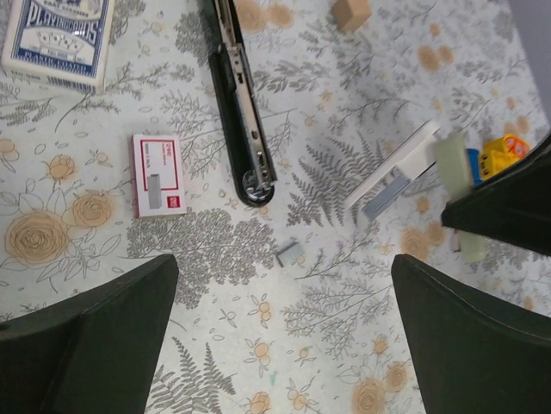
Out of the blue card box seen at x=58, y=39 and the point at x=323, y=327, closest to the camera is the blue card box seen at x=58, y=39.
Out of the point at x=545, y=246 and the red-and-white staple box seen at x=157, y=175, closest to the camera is the point at x=545, y=246.
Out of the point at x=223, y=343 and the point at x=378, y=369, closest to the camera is the point at x=223, y=343.
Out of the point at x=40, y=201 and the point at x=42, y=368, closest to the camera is the point at x=42, y=368.
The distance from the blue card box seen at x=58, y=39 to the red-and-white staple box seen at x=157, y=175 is 12.6 centimeters.
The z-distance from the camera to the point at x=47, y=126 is 29.3 centimeters.
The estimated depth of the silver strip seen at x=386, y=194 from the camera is 31.1 centimeters.
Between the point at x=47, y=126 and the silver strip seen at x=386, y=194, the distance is 27.6 centimeters.
